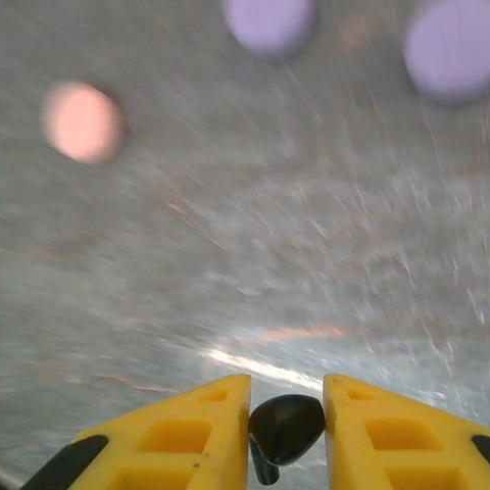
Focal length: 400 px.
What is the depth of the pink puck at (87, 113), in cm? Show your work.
Real size ≈ 5.0 cm
Edge pixels: (66, 155), (99, 90)
Apparent size = √((99 − 66)² + (155 − 90)²) = 73 px
Depth = focal length × real size / apparent size = 400 × 5.0 / 73 = 27.4 cm
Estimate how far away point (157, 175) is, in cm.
26.6
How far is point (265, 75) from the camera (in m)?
0.237
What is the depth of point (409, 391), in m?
0.223
